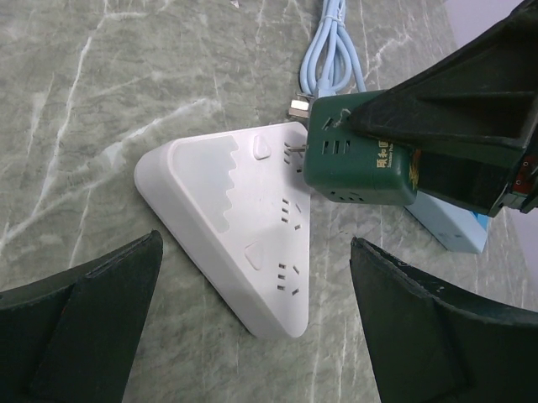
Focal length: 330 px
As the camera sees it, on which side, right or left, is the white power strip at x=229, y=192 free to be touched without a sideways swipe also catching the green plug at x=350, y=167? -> left
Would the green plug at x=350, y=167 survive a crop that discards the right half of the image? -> no
